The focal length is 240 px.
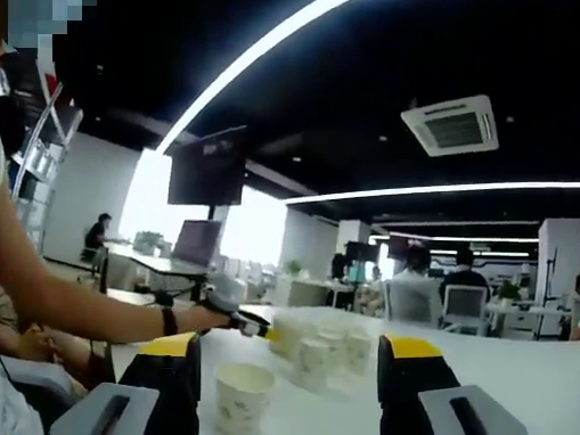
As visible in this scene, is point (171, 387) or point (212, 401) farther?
point (212, 401)

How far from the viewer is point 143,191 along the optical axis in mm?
4507

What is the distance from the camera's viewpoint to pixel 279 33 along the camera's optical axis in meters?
1.535

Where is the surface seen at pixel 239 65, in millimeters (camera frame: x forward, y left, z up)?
(1970, 475, 1483)

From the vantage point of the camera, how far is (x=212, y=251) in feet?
3.467

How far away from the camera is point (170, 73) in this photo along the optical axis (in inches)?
98.43

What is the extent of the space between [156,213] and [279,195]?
9.997 feet

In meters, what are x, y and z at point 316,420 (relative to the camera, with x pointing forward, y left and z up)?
(0.252, -0.040, -0.289)

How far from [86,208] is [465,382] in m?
5.599

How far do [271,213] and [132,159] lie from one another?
373.1 centimetres

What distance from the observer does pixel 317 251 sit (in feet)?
22.125

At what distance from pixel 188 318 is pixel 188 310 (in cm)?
2.2

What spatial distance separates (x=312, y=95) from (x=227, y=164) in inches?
87.18

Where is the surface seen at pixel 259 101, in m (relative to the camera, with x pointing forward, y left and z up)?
(3.069, 0.418, 1.614)

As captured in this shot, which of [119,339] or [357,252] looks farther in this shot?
[357,252]

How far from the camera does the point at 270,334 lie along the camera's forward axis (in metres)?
0.501

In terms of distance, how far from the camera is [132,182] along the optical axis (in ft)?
14.387

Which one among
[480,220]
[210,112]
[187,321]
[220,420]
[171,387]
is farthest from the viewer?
[480,220]

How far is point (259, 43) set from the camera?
1676 millimetres

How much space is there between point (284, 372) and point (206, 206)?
892mm

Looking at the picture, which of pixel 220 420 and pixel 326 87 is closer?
pixel 220 420

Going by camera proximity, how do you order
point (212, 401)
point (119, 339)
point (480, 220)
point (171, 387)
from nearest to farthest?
1. point (171, 387)
2. point (212, 401)
3. point (119, 339)
4. point (480, 220)

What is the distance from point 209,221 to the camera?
3.797 feet
